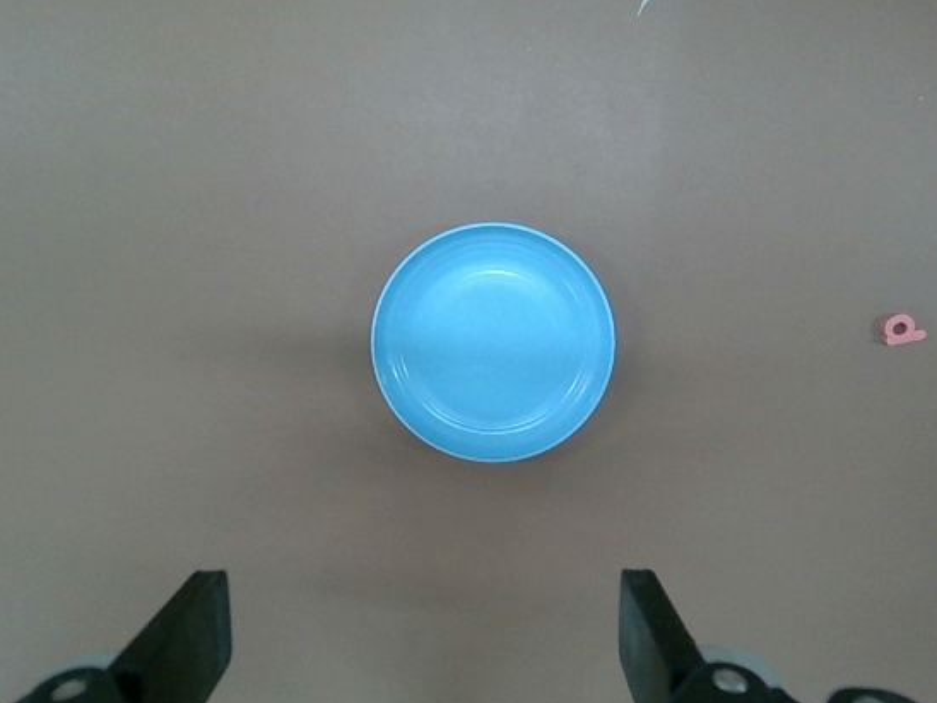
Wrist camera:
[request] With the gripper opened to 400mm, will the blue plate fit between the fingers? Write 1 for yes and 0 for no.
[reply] 1
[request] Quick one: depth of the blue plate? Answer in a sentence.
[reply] The blue plate sits about 555mm away.
